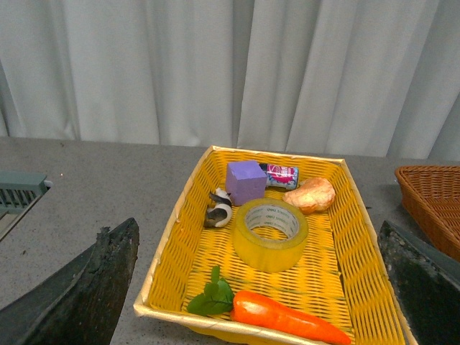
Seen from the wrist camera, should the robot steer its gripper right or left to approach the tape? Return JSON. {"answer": "right"}
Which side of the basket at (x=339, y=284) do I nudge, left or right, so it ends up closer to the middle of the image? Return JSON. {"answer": "right"}
